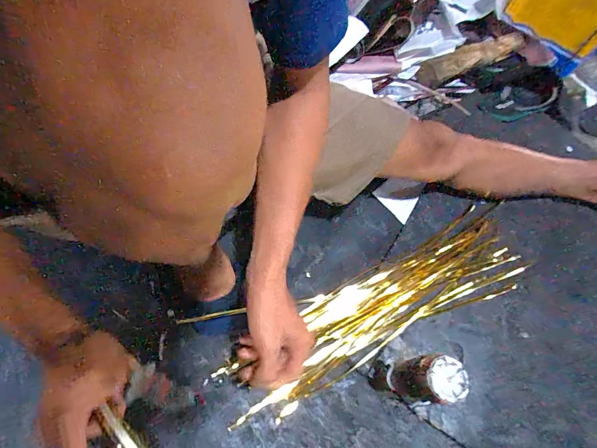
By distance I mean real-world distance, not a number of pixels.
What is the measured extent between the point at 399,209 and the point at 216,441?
0.499 metres

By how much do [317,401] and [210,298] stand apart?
224mm

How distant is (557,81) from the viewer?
0.802 meters

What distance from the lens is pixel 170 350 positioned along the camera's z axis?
0.503 m

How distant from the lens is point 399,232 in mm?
635

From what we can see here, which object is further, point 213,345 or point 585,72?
point 585,72

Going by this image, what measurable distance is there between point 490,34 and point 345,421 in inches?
37.61

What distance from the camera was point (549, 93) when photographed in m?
0.796

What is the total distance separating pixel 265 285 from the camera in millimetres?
363

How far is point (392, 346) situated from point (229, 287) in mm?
276

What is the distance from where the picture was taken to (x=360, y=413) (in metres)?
0.490

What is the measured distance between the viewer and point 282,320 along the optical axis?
358 millimetres

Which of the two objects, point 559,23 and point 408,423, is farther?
point 559,23

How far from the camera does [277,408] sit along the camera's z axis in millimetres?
494

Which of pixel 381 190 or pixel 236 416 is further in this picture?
pixel 381 190

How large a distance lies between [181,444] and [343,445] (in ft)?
0.739

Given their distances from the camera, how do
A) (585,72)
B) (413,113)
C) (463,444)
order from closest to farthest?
1. (463,444)
2. (413,113)
3. (585,72)

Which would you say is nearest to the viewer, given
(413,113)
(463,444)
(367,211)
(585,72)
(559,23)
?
(463,444)

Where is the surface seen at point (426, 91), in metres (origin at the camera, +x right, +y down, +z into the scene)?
(0.304, -0.314, 0.793)

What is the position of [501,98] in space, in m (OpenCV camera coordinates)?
(0.515, -0.319, 0.848)

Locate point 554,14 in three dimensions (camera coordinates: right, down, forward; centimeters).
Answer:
(68.3, -55.8, 89.1)

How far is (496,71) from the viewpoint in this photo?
85.9cm

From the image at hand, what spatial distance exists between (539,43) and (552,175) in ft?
1.519
